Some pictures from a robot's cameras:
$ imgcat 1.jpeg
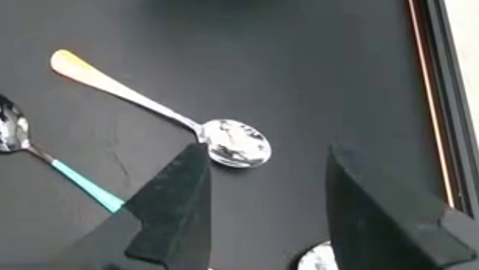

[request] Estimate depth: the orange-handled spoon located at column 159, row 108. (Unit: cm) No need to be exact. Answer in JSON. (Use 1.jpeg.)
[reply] {"value_cm": 37}
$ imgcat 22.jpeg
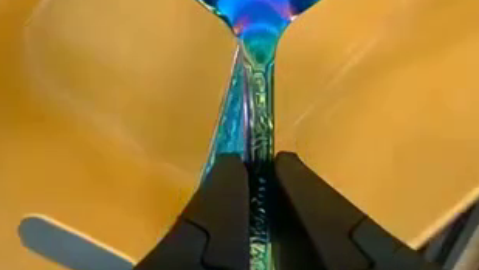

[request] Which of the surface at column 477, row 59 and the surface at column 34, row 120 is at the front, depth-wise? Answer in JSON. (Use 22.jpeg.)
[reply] {"value": "surface at column 477, row 59"}
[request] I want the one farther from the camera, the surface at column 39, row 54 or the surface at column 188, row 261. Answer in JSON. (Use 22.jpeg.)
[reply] {"value": "surface at column 39, row 54"}
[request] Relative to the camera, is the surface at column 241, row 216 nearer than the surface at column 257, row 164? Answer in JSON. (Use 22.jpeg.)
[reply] {"value": true}
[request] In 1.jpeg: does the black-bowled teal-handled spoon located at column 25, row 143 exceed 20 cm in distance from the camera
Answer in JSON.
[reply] {"value": true}
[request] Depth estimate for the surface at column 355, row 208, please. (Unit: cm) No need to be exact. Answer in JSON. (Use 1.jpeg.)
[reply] {"value_cm": 9}
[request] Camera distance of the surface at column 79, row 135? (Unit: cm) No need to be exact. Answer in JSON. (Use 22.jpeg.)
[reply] {"value_cm": 20}
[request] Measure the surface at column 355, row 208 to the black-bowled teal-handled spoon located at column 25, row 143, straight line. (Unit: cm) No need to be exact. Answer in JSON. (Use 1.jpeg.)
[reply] {"value_cm": 30}
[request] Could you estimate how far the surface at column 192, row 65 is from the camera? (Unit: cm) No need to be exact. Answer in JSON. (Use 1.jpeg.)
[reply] {"value_cm": 39}
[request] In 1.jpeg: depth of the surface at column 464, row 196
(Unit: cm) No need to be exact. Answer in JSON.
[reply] {"value_cm": 43}
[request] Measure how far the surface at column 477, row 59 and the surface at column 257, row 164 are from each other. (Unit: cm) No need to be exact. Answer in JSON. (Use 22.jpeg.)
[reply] {"value_cm": 10}
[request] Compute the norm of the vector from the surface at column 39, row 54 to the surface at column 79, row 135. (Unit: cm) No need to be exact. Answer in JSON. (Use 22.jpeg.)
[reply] {"value_cm": 4}
